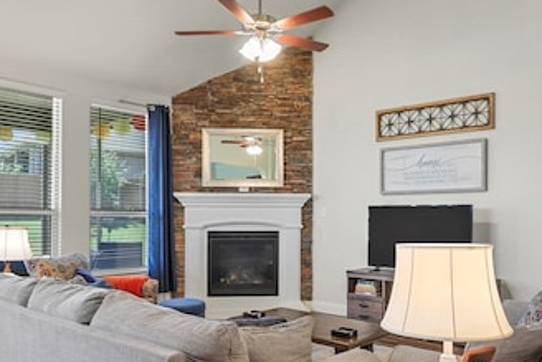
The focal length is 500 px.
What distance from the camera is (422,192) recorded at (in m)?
5.28

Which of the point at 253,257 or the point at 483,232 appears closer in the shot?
the point at 483,232

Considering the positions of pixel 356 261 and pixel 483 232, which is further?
pixel 356 261

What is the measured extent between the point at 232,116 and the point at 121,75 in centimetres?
137

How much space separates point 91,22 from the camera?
16.2 feet

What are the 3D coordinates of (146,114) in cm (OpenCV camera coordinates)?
(-151, -79, 627)

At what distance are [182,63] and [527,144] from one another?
150 inches

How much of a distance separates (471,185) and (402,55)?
1677 millimetres

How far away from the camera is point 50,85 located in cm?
545

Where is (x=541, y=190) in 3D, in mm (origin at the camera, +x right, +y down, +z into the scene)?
(2509, 96, 4475)

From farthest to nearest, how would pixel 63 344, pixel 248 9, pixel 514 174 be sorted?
1. pixel 248 9
2. pixel 514 174
3. pixel 63 344

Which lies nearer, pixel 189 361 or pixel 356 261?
pixel 189 361

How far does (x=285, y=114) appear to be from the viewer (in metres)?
6.35

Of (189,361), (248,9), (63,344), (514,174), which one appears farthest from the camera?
(248,9)

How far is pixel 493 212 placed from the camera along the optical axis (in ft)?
15.7

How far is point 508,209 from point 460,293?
3712 mm

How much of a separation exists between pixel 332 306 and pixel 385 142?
6.77 ft

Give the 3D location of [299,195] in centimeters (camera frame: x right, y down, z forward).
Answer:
(37, 19, 615)

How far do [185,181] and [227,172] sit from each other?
20.4 inches

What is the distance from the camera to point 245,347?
1.79 m

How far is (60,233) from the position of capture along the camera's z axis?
214 inches

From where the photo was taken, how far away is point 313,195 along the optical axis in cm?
627

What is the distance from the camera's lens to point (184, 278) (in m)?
6.17
